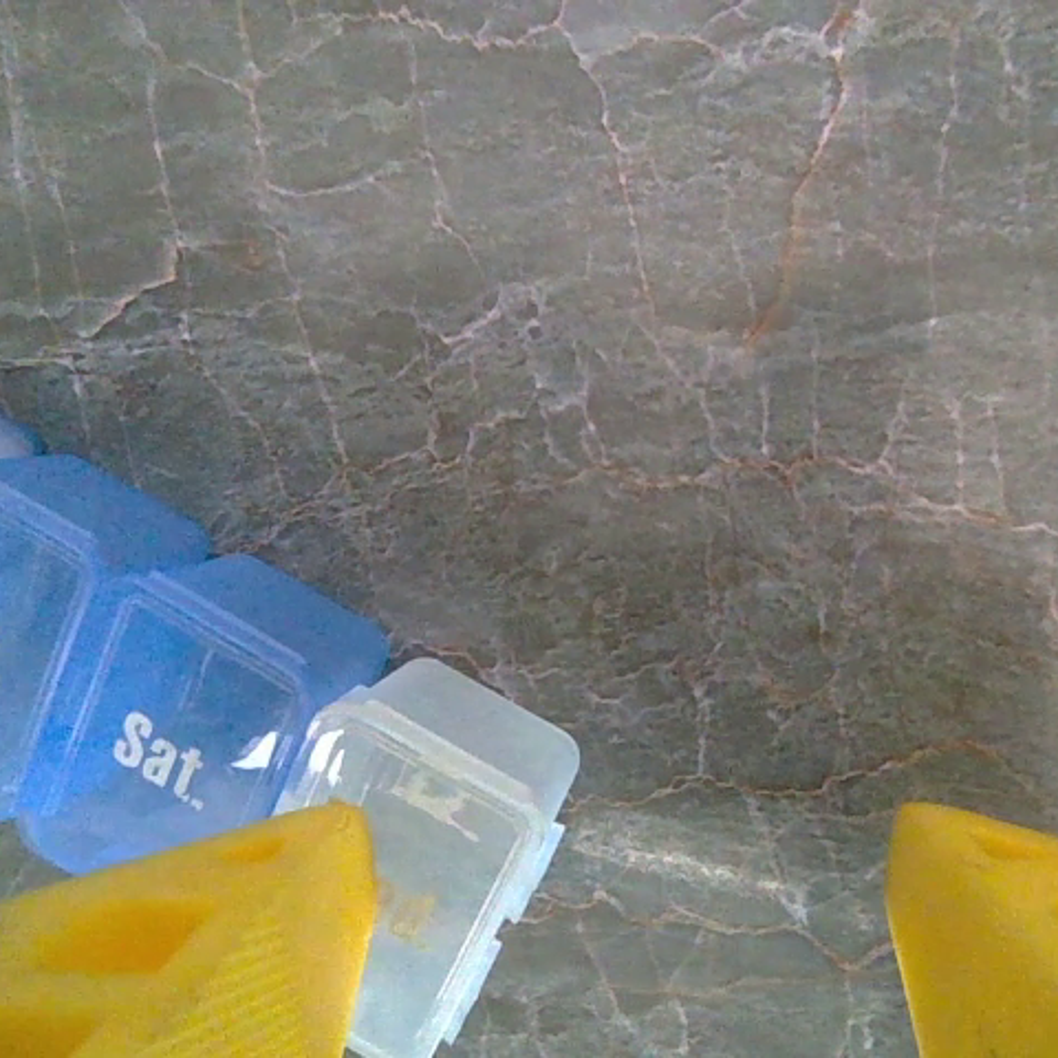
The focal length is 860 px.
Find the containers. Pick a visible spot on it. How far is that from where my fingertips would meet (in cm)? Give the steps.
Where the fingertips would meet: at (631, 845), depth ≈ 9.3 cm
Containers: at (124, 684), depth ≈ 9.7 cm
Ahead = object depth − fingertip depth = 9.7 − 9.3 = 0.4 cm
Right of the fingertips ≈ -5.8 cm
Down from the fingertips ≈ -1.7 cm
Distance = √(ahead² + right² + down²) = √(0.4² + (-5.8)² + (-1.7)²) = 6.1 cm
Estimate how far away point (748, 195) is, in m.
0.099
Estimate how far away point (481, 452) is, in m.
0.109
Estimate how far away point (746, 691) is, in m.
0.108
